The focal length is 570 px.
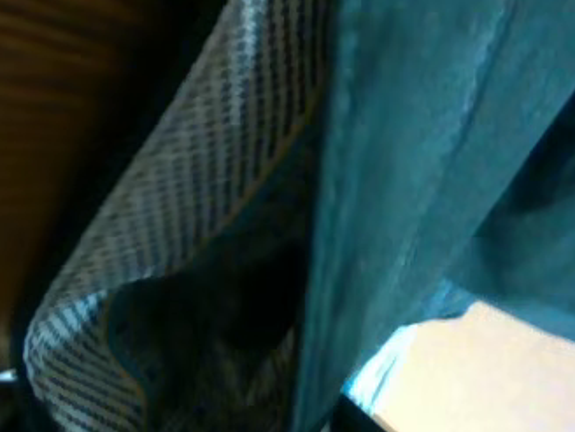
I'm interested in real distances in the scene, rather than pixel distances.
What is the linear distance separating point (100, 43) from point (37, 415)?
0.053 m

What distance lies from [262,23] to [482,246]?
0.150 m

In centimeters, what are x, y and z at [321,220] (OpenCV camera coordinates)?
(0.4, 0.1, 7.6)

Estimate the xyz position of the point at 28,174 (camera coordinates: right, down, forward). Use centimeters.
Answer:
(-3.0, -0.5, 6.2)

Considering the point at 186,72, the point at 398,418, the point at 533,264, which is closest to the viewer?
the point at 186,72

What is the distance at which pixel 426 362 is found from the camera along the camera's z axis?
86.1 cm

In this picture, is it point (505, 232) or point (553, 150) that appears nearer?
point (553, 150)

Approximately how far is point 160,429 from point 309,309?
0.036 meters

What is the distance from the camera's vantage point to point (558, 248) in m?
0.176

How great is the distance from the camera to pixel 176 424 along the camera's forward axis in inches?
3.73

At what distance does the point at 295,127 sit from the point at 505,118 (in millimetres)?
49

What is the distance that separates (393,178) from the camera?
86mm

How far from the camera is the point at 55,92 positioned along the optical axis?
5.9 cm

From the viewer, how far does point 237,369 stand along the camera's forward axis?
10.0cm

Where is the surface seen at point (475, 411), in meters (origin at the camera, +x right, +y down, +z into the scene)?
(0.258, 0.273, 0.843)

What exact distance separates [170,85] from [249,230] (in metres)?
0.031

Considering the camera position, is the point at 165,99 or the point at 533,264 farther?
the point at 533,264

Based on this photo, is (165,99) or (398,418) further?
(398,418)

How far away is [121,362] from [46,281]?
0.87 inches

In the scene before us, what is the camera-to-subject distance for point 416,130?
8.6 cm

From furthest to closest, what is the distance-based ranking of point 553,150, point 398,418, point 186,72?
point 398,418
point 553,150
point 186,72

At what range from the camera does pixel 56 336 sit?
0.250 feet

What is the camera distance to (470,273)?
20.9 cm
